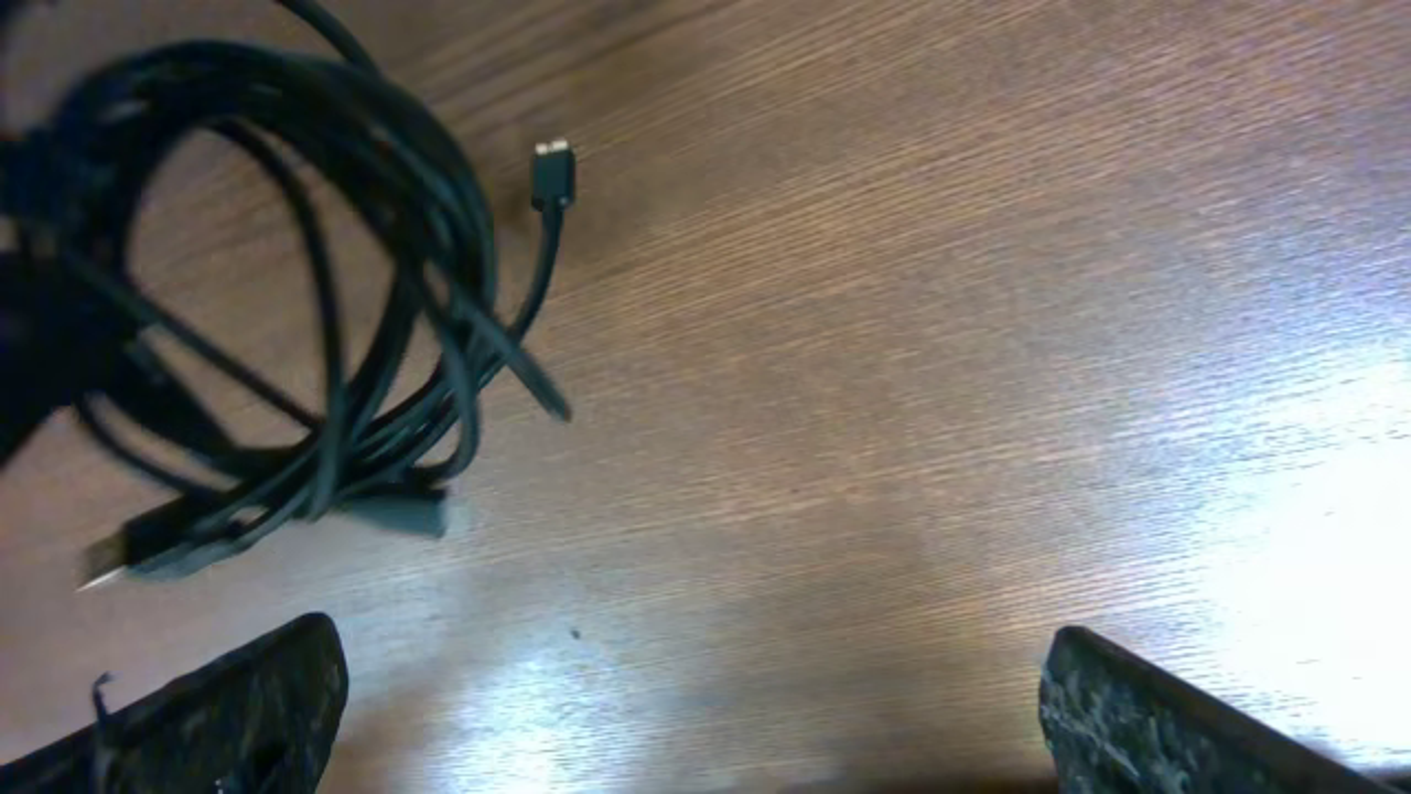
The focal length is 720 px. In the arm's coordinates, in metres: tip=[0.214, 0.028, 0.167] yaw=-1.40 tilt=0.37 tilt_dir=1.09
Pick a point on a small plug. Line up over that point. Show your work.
Small plug: pixel (556, 164)
Where the gripper would land: (845, 394)
Gap right in the image ≈ -0.111 m
Gap up in the image ≈ 0.084 m
Image right, in the arm's axes = (cos(yaw), sin(yaw)) = (cos(-1.40), sin(-1.40)) = (0.170, -0.985)
Image up, in the arm's axes = (-sin(yaw), cos(yaw)) = (0.985, 0.170)
Move = gap right × image right + gap up × image up = -0.111 × (0.170, -0.985) + 0.084 × (0.985, 0.170) = (0.064, 0.124) m
New position = tip + move = (0.214, 0.028) + (0.064, 0.124) = (0.278, 0.152) m
Length of the move = √(0.064² + 0.124²) = 0.140 m
Lined up already (within 0.02 m)? 0.140 ≥ 0.02, so no
